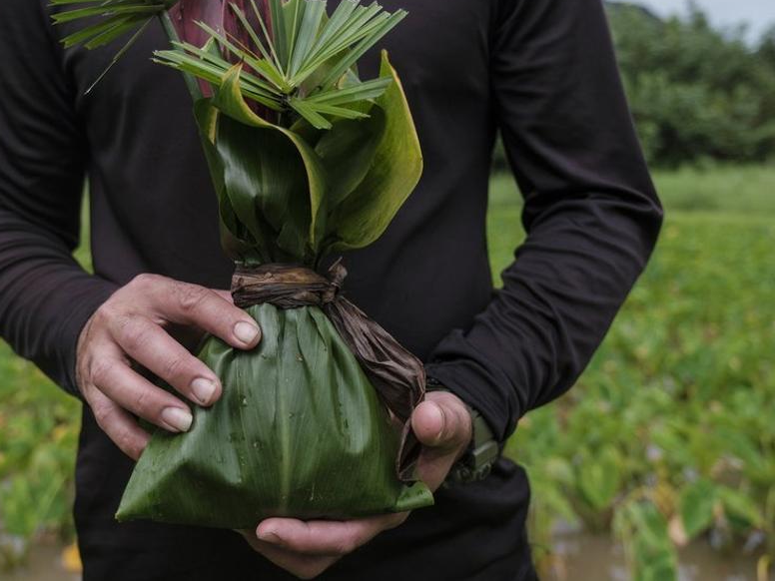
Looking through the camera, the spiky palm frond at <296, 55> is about 0.973 metres away.
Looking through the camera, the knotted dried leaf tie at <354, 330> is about 1.028 metres away.
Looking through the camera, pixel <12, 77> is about 1.271 metres away.
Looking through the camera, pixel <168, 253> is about 1.226 metres away.
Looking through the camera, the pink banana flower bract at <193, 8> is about 1.044 metres away.
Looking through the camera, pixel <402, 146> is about 0.975 metres away.
